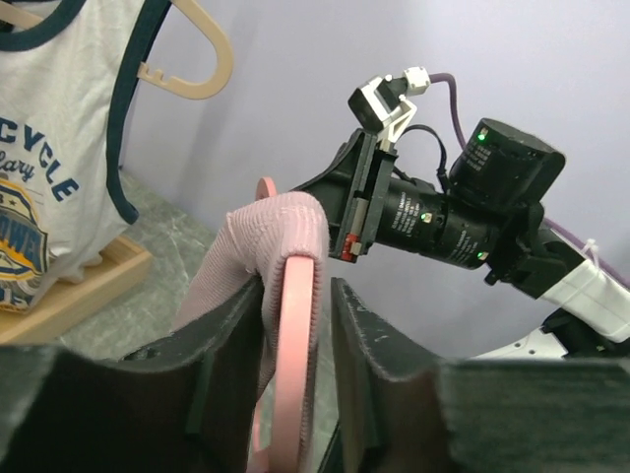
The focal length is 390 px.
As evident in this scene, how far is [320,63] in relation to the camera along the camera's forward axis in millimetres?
687

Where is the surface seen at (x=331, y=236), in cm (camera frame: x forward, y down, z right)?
(28.9, -0.2, 1.3)

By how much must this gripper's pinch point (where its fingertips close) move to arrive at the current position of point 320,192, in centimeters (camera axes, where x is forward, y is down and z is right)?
(14.1, -5.2, 1.1)

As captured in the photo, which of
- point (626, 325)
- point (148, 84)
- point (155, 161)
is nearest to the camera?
point (626, 325)

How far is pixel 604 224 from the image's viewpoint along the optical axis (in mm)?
618

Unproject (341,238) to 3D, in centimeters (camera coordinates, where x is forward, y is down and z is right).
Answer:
(28.4, 0.0, 2.0)

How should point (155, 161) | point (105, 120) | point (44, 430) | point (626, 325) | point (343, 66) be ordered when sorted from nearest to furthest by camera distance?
1. point (44, 430)
2. point (105, 120)
3. point (626, 325)
4. point (343, 66)
5. point (155, 161)

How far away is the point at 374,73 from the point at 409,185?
43.2 centimetres

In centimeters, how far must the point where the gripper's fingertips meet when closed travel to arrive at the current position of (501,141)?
20.0

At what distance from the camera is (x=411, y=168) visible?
0.695 metres

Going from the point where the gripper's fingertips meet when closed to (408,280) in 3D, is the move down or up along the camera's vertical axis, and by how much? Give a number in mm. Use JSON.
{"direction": "down", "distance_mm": 65}

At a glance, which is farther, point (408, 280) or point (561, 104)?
point (408, 280)

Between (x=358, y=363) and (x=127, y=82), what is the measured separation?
40.6 cm

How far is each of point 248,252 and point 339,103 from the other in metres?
0.613

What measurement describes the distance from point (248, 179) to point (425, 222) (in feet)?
1.880

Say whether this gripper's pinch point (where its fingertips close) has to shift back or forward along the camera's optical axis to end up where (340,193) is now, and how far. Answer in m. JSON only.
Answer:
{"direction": "forward", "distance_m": 0.143}

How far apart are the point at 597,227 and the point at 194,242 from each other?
2.396ft

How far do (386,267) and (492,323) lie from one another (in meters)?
0.229

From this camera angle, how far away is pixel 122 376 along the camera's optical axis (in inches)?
1.67

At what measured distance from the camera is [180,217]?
0.845 meters

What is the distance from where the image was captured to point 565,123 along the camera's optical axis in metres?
0.591

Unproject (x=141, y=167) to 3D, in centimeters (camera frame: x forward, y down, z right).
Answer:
(90.5, -17.0, -40.7)

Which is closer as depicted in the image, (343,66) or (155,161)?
(343,66)

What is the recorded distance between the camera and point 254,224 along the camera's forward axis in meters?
0.141

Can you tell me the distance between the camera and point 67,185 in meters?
0.394

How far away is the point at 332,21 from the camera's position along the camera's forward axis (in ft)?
2.152

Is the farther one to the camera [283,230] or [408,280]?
[408,280]
